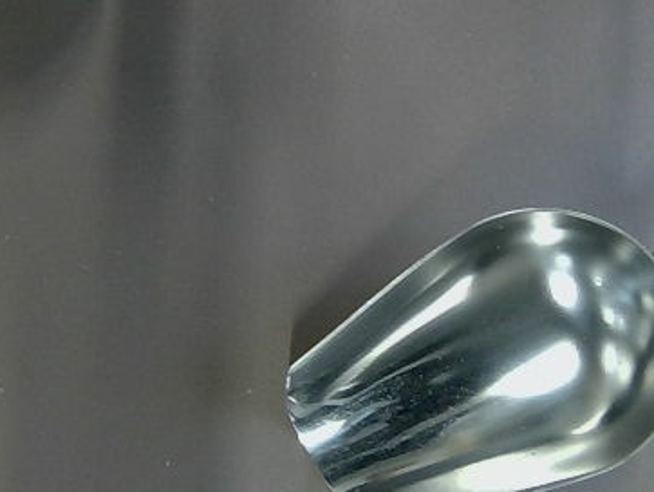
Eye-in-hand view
What depth does the camera see the spot at pixel (181, 469) at, in cm? Tell me briefly.
Close to 33 centimeters.
The spot at pixel (575, 478) from the spot at pixel (134, 145), distance, in cm? Tell me briefly.
Approximately 21 centimeters.
What distance is the spot at pixel (427, 179) from the camera at, in cm? Tell me briefly.
33 centimeters or so.
Find the distance between the spot at pixel (427, 179) and the spot at pixel (181, 469). Answer in cm. Tell me briefly.
It's about 15 centimeters.
How far from the camera would you say the spot at pixel (575, 478) is, in cm? Tell me briefly.
30 centimeters, roughly.
From the camera, how far is the spot at pixel (60, 398), in cm? Tell me briefly.
Estimated at 33 centimeters.
From this vantage point, how far off is the spot at pixel (477, 29), in cm? Tell me briefly.
Maybe 33 centimeters.
